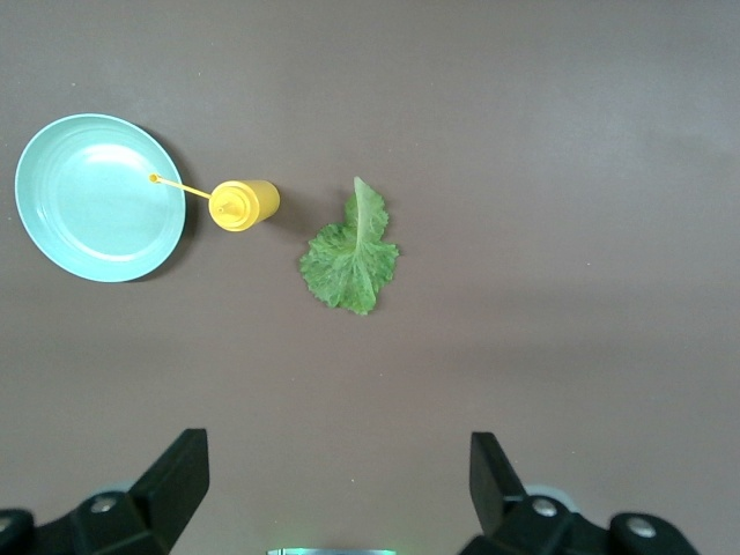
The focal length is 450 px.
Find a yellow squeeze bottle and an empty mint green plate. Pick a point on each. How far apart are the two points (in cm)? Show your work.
Yellow squeeze bottle: at (245, 202), depth ~ 41.8 cm
Empty mint green plate: at (97, 197), depth ~ 54.9 cm
Gap across the image ~ 22.4 cm
Depth gap = 54.9 - 41.8 = 13.1 cm
Total distance = sqrt(gap across the image**2 + depth gap**2) = sqrt(22.4**2 + 13.1**2) = 25.9 cm
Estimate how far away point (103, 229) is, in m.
0.56
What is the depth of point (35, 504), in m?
0.64
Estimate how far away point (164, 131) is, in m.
0.54
